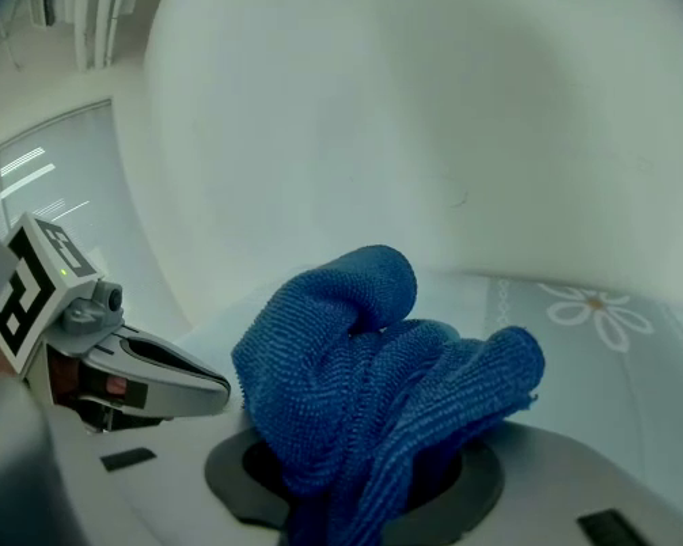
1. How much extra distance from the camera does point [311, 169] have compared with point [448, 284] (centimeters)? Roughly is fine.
Close to 11 centimetres.
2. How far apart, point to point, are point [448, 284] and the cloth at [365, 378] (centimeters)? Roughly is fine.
About 26 centimetres apart.
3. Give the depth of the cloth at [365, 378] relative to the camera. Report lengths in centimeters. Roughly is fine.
Around 7 centimetres.
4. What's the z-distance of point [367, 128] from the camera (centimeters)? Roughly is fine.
It's 29 centimetres away.
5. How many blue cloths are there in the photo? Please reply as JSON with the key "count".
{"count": 1}
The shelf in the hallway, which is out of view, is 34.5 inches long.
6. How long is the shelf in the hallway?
34.5 inches
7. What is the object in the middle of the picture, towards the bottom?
It is a crumpled blue cloth with a ribbed texture.
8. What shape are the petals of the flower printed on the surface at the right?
The petals are long, rounded ovals.
